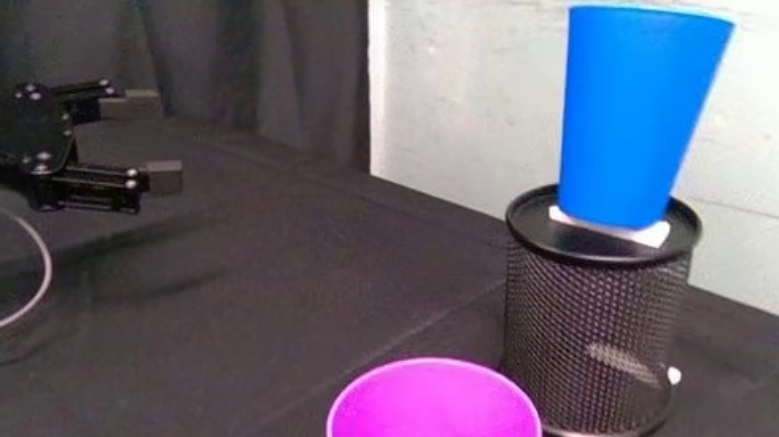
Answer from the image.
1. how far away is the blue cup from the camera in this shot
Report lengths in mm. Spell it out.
Two hundred twenty-seven millimetres
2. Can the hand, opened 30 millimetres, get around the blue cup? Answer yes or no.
No
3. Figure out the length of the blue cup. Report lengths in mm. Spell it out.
Eighty-two millimetres
